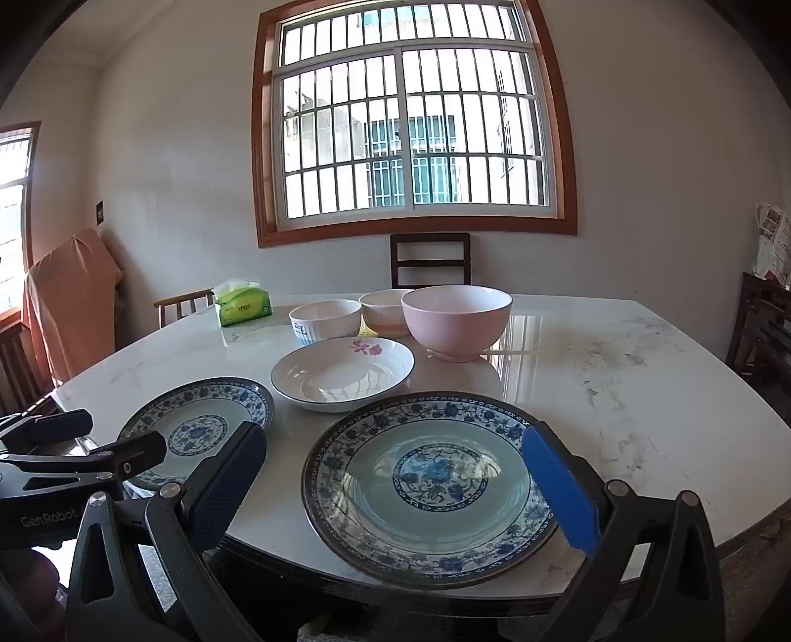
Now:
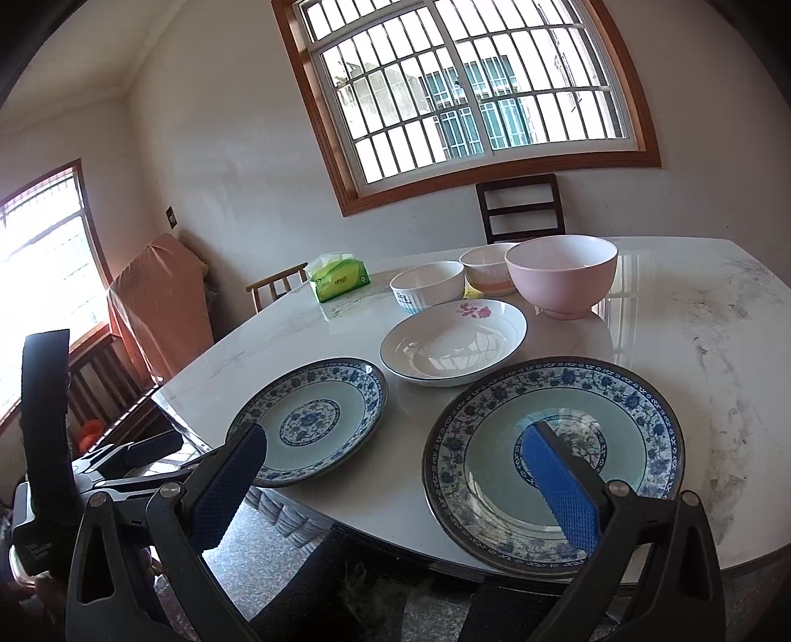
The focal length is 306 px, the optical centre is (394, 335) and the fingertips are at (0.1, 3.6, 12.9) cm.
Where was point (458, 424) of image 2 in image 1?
[338, 445]
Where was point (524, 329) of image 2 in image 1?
[411, 365]
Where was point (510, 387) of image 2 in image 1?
[392, 416]
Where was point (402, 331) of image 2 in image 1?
[295, 359]
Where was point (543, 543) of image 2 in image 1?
[425, 557]
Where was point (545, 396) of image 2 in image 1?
[426, 426]
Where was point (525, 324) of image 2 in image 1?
[412, 361]
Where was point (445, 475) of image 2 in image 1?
[324, 490]
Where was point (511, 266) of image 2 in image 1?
[406, 307]
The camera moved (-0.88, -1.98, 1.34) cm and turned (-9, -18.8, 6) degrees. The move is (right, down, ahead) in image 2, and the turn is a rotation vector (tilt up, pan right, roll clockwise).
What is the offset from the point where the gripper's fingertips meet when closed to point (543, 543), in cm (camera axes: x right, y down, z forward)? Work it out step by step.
Same point in image 1: (425, 557)
Lens distortion: too large to triangulate
Depth by eye ≈ 13.1 cm
Right of the camera ≈ 8.6 cm
Down from the camera ≈ 12.1 cm
Offset = (right, down, depth) − fingertips = (8.6, 12.1, 13.1) − (0.1, 3.6, 12.9) = (8.5, 8.5, 0.2) cm
Would closing now pinch that exact spot? no
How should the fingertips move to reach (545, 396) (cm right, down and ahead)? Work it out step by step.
Same point in image 1: (426, 426)
Lens distortion: too large to triangulate
Depth by eye ≈ 23.6 cm
Right of the camera ≈ 12.9 cm
Down from the camera ≈ 5.3 cm
Offset = (right, down, depth) − fingertips = (12.9, 5.3, 23.6) − (0.1, 3.6, 12.9) = (12.8, 1.7, 10.7) cm
Would closing now pinch that exact spot? no
